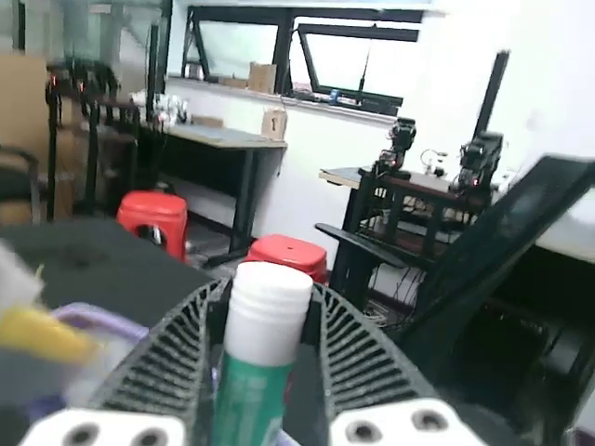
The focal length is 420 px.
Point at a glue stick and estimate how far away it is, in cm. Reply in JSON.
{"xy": [270, 301], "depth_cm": 11.1}
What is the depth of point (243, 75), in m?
2.413
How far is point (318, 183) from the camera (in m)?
2.130
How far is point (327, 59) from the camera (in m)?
2.094
